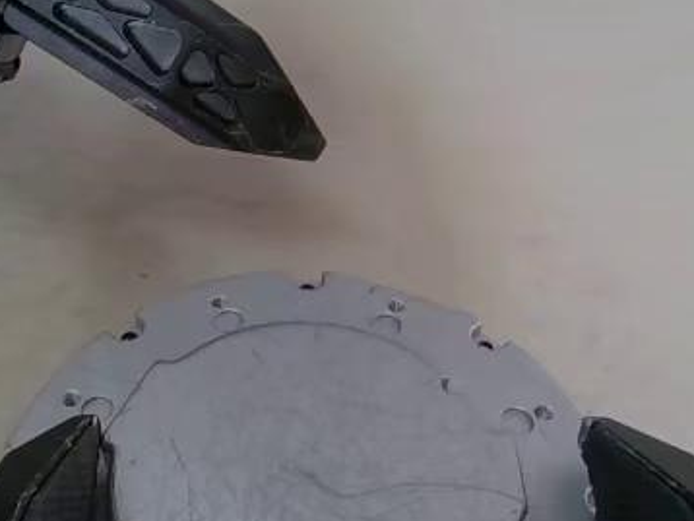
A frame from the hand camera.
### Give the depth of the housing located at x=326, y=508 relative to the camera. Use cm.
about 9.2 centimeters

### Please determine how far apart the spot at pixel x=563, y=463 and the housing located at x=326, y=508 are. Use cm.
about 3.4 centimeters

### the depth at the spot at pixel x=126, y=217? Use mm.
about 192 millimeters

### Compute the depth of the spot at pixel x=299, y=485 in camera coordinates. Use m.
about 0.095 meters

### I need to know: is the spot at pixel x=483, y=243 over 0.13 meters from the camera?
yes

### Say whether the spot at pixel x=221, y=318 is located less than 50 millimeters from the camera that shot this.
no

